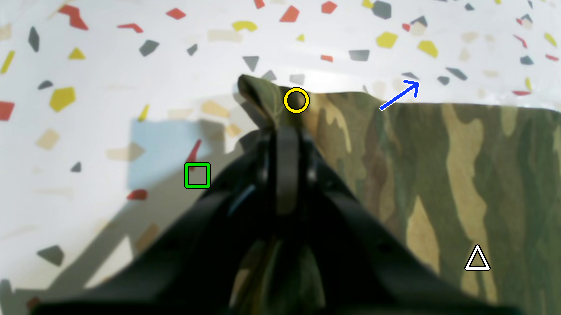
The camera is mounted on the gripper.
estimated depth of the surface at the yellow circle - 15.3 centimetres.
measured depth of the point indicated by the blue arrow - 18.6 centimetres.
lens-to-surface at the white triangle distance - 14.6 centimetres.
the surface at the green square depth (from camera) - 14.6 centimetres.
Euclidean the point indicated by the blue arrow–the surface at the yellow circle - 9.7 centimetres.
